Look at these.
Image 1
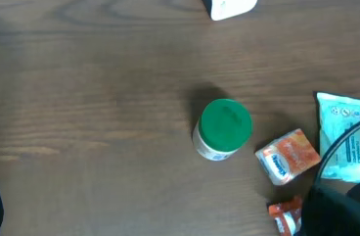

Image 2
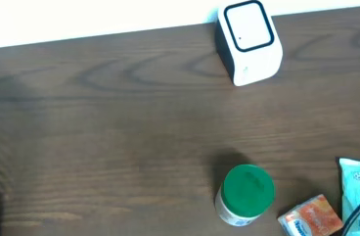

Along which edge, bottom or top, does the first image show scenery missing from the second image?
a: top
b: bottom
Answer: b: bottom
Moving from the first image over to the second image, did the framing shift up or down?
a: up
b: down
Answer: a: up
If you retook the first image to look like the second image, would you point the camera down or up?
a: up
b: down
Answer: a: up
